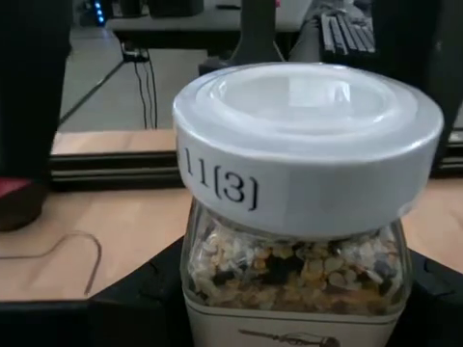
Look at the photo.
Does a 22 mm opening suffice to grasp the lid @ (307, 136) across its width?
no
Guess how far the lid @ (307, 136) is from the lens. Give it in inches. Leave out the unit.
1.9
